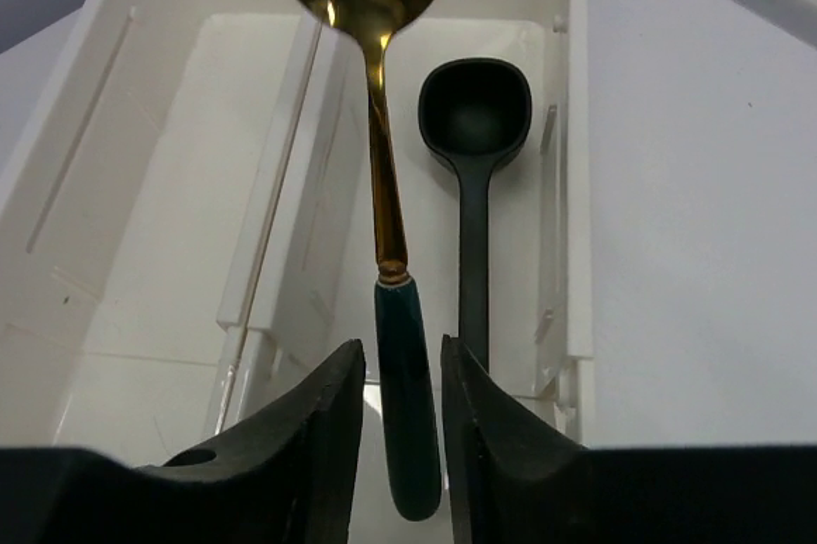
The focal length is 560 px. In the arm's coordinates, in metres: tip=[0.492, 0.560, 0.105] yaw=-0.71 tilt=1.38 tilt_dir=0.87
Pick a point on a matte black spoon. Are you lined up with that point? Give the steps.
Matte black spoon: pixel (474, 163)
Going straight down, the gripper lands at: (402, 351)
Offset right in the picture ≈ 0.025 m
Offset up in the picture ≈ 0.087 m
Picture right, in the arm's axes = (cos(yaw), sin(yaw)) = (cos(-0.71), sin(-0.71)) = (0.758, -0.652)
Picture up, in the arm's axes = (-sin(yaw), cos(yaw)) = (0.652, 0.758)
Move = offset right * picture right + offset up * picture up = 0.025 * (0.758, -0.652) + 0.087 * (0.652, 0.758) = (0.076, 0.050) m
New position = tip + move = (0.492, 0.560) + (0.076, 0.050) = (0.568, 0.610) m
Length of the move = sqrt(0.076^2 + 0.050^2) = 0.091 m
Lined up (within 0.02 m)? 0.091 >= 0.02, so no
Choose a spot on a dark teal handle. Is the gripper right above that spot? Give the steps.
Dark teal handle: pixel (408, 402)
Going straight down, the gripper lands at: (402, 351)
Offset right in the picture ≈ 0.001 m
Offset up in the picture ≈ -0.012 m
Picture right, in the arm's axes = (cos(yaw), sin(yaw)) = (cos(-0.71), sin(-0.71)) = (0.758, -0.652)
Picture up, in the arm's axes = (-sin(yaw), cos(yaw)) = (0.652, 0.758)
Move = offset right * picture right + offset up * picture up = 0.001 * (0.758, -0.652) + (-0.012) * (0.652, 0.758) = (-0.007, -0.010) m
New position = tip + move = (0.492, 0.560) + (-0.007, -0.010) = (0.485, 0.550) m
Length of the move = sqrt((-0.007)^2 + (-0.010)^2) = 0.012 m
Lined up (within 0.02 m)? 0.012 < 0.02, so yes
